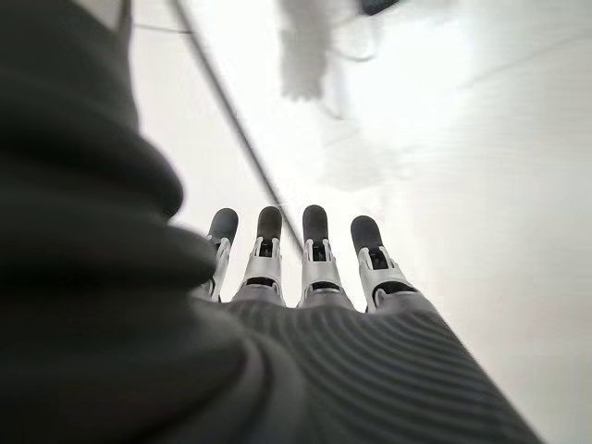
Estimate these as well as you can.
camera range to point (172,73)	18.1 in.
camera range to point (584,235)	22.8 in.
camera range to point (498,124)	21.1 in.
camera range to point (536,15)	18.0 in.
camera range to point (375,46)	20.9 in.
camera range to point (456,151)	22.5 in.
